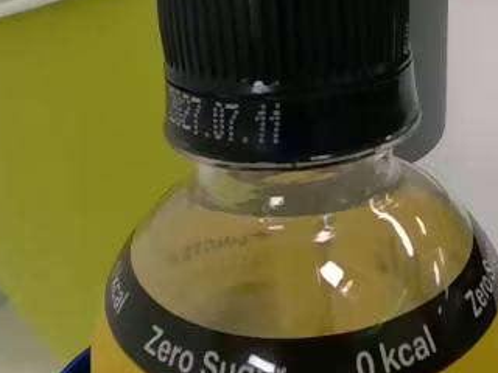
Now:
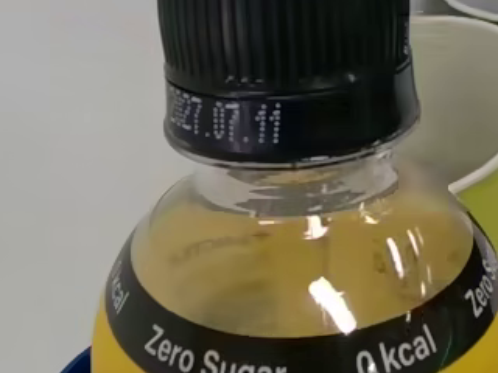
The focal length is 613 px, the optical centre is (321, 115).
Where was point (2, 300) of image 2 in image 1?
out of view
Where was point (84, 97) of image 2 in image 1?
out of view
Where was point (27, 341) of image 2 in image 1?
out of view
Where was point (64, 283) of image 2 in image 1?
out of view
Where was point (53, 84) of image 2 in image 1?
out of view
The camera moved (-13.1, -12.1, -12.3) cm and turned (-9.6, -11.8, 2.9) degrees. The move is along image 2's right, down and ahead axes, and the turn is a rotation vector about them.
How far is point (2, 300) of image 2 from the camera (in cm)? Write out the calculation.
Match in image 1: out of view, so can't triangulate
Depth by eye: about 38.6 cm
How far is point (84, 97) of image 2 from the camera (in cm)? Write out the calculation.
Match in image 1: out of view, so can't triangulate
Depth by eye: about 39.4 cm
